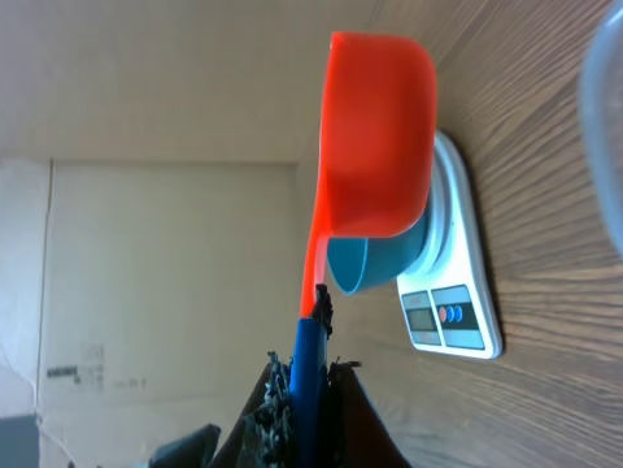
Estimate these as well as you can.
[request] distance camera the surface at x=510, y=437
[reply] 13.2 inches.
[request] Please verify whether the lens is less than 50 inches from the surface at x=395, y=286.
[reply] Yes.
[request] Give me the range from the camera to the surface at x=473, y=59.
[reply] 14.1 inches.
[request] How far does the camera sit from the surface at x=13, y=82?
[reply] 26.9 inches.
[request] Estimate the distance between the camera and the surface at x=114, y=393.
[reply] 42.2 inches.
[request] Say the depth of the surface at x=303, y=156.
[reply] 43.3 inches.
